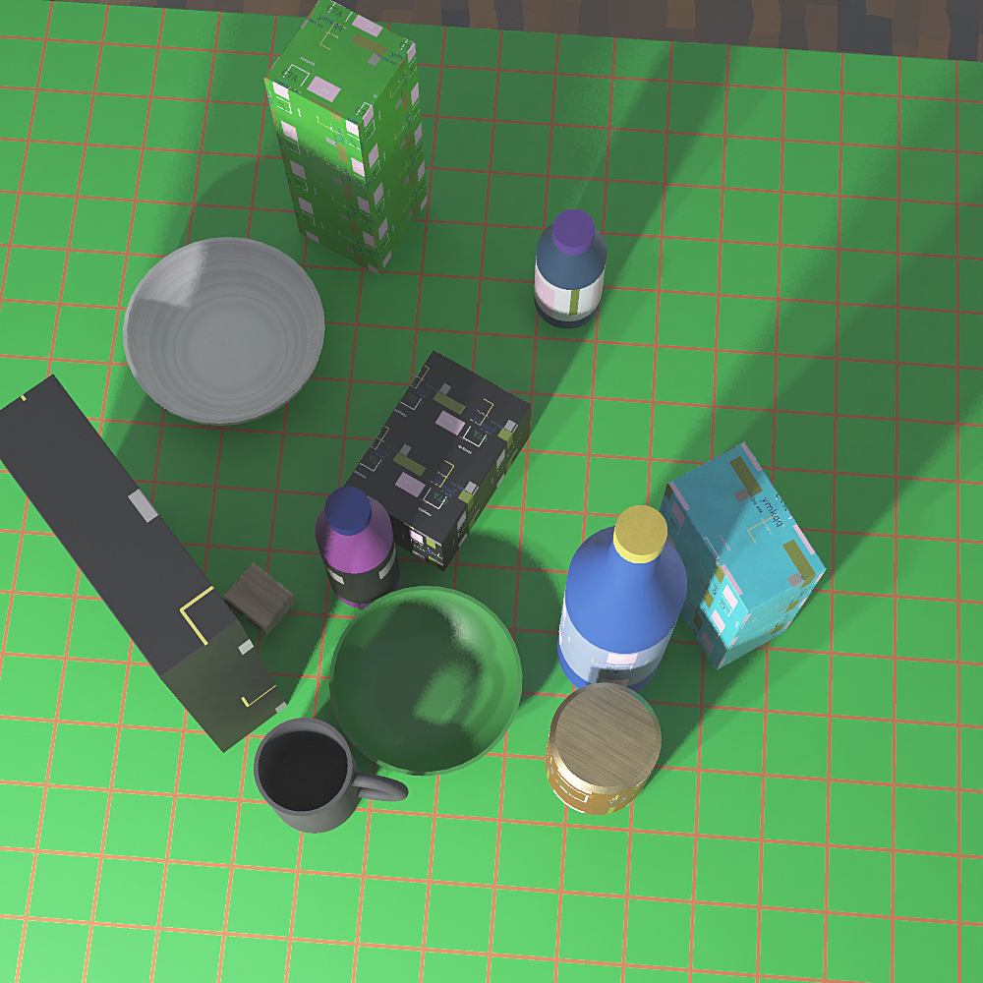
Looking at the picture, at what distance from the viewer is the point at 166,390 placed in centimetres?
136.1

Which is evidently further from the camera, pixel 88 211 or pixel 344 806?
pixel 88 211

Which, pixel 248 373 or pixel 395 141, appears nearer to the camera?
pixel 395 141

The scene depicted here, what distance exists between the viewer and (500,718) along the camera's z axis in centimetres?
127.9

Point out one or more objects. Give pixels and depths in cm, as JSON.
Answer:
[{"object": "box", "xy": [737, 554], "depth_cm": 115.7}, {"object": "bowl", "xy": [426, 680], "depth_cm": 130.5}]

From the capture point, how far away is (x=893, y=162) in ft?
4.72

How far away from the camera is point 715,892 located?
1263mm

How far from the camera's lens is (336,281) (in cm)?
140.6

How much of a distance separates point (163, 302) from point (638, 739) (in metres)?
0.51

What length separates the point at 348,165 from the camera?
1250 mm

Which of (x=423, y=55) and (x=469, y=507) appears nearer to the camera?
(x=469, y=507)

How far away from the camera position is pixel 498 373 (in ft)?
4.54

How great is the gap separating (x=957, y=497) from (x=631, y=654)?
1.098 feet

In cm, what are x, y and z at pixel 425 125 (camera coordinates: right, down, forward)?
(-5.3, -29.4, 144.8)

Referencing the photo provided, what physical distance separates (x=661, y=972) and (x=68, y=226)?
2.381 ft

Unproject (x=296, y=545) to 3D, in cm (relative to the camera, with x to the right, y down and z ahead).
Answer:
(-14.5, 4.0, 134.1)

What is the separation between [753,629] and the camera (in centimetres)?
122.5

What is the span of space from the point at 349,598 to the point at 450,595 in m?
0.07
